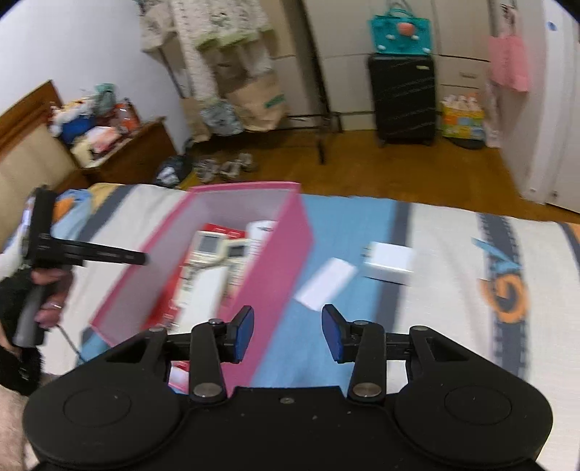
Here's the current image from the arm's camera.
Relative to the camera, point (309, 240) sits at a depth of 406 mm.
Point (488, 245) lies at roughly 322 mm from the camera.
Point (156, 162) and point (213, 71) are 860 mm apart.
